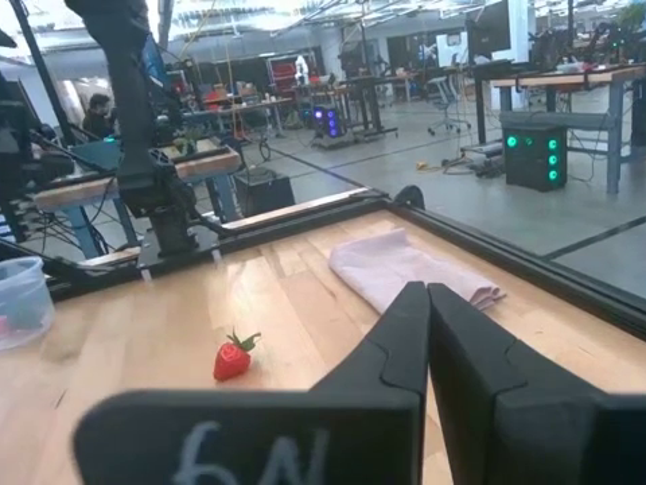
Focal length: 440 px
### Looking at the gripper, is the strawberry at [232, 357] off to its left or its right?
My answer: left.

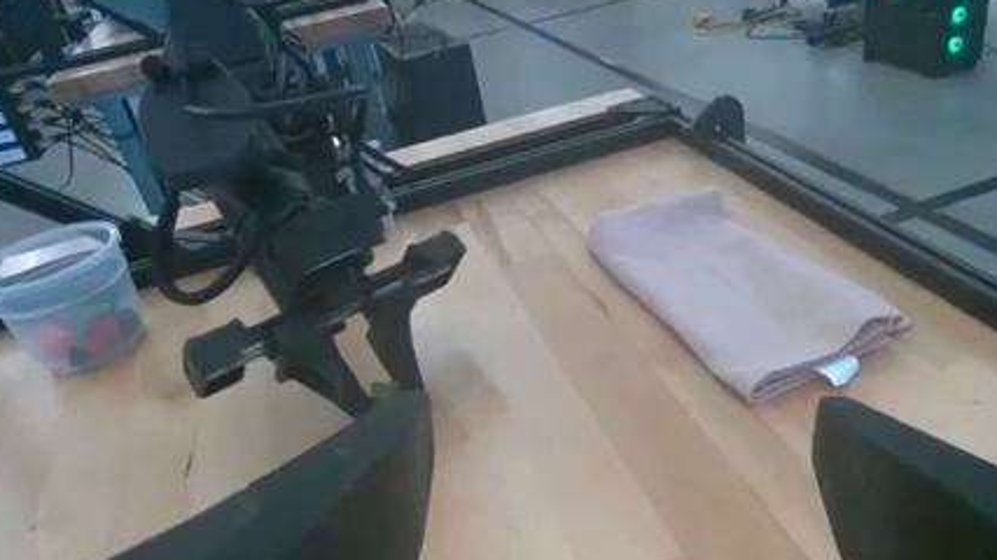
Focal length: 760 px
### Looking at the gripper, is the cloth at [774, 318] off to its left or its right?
My answer: right.

